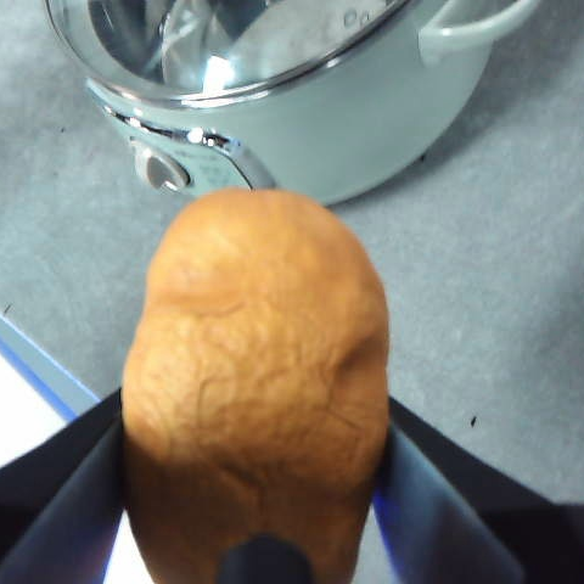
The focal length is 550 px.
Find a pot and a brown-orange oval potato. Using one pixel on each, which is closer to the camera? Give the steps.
Pot: pixel (316, 97), depth ≈ 25.2 cm
Brown-orange oval potato: pixel (257, 400), depth ≈ 8.9 cm
Compare the depths: 8.9 < 25.2
Closer: brown-orange oval potato
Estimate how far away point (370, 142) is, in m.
0.294
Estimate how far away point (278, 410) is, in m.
0.089
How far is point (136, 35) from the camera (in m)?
0.361
